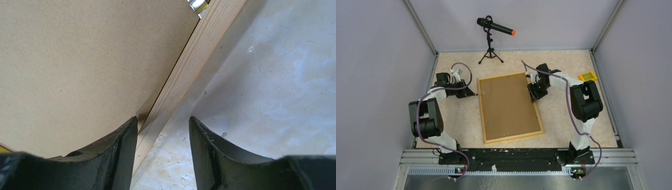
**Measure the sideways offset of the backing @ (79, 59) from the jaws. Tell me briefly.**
Approximately 7 cm left.

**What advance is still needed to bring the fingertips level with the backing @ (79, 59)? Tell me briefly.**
Roughly 3 cm.

